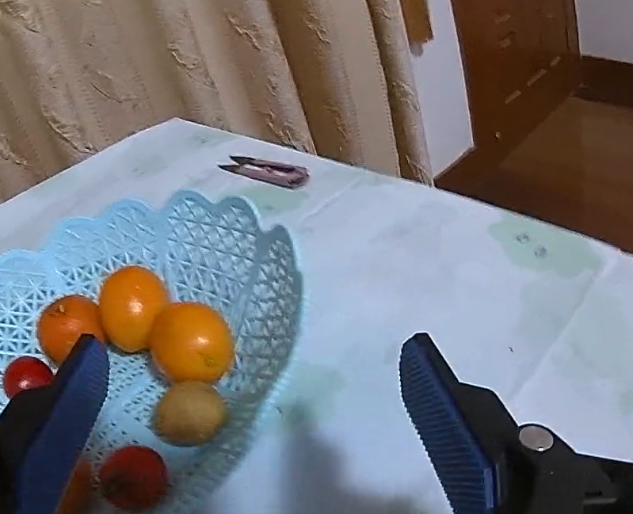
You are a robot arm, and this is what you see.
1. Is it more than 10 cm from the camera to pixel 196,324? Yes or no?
yes
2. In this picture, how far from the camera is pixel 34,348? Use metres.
0.237 m from the camera.
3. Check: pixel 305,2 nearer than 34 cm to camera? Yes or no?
no
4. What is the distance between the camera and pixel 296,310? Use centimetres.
That's 16.6 cm.
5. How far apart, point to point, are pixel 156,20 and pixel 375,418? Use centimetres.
69.9 cm
